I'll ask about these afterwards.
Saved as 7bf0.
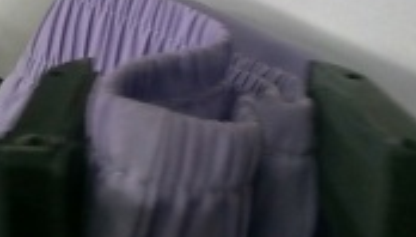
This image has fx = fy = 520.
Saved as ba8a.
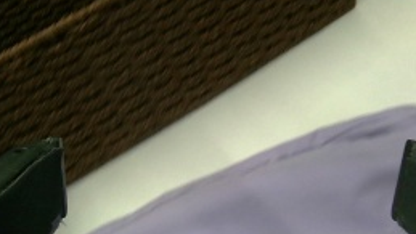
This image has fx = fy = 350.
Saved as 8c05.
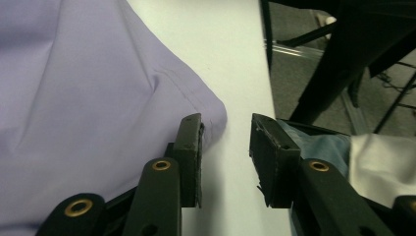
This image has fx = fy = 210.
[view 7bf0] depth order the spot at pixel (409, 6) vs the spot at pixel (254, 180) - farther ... The spot at pixel (409, 6).
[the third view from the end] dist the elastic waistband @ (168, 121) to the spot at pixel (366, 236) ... 0.03 meters.
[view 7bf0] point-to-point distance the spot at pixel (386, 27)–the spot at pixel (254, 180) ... 0.09 meters.
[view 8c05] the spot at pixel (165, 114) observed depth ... 0.12 meters.
